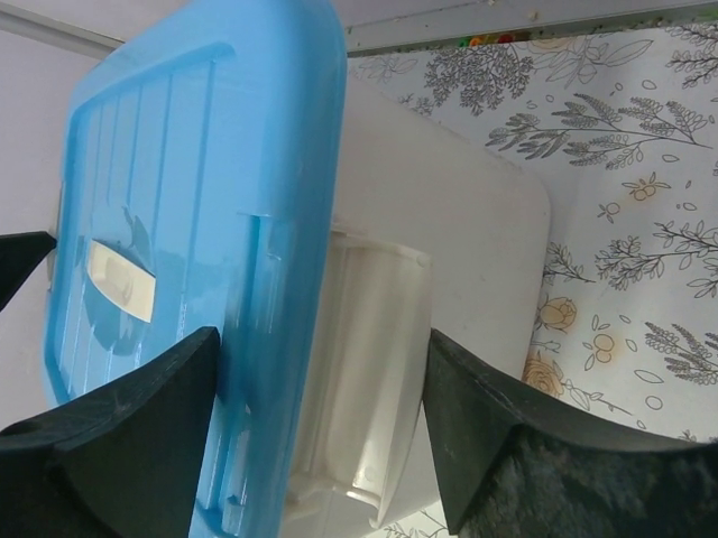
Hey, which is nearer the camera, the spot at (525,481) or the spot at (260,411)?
the spot at (525,481)
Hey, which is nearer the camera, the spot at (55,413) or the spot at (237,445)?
the spot at (55,413)
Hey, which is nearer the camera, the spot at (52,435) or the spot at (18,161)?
the spot at (52,435)
